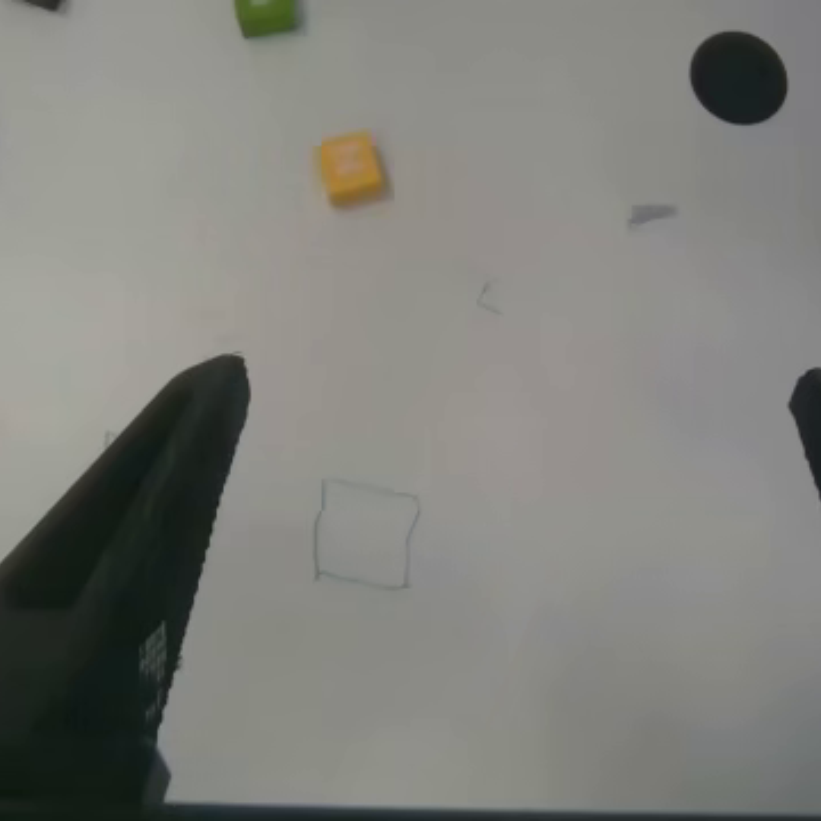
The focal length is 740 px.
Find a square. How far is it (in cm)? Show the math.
Location: (368, 514)
Edges: (357, 582), (373, 487)
Span in pixels = √((373 - 357)² + (582 - 487)²) = 96 px
Physical span ≈ 4.8 cm
Distance = focal length × physical span / span in pixels = 740 × 4.8 / 96 = 37.0 cm
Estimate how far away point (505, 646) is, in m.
0.373
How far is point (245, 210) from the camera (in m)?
0.390
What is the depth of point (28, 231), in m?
0.378
